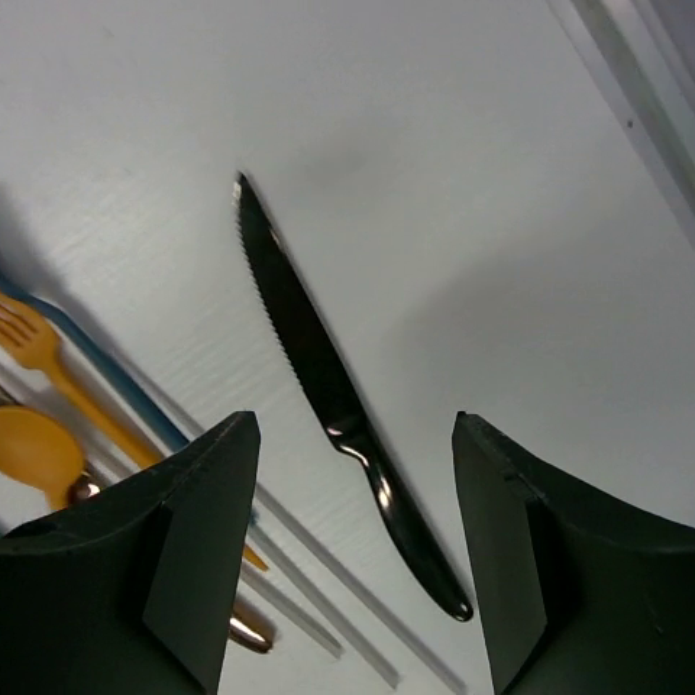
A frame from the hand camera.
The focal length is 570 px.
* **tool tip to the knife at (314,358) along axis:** 0.07 m
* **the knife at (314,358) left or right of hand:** left
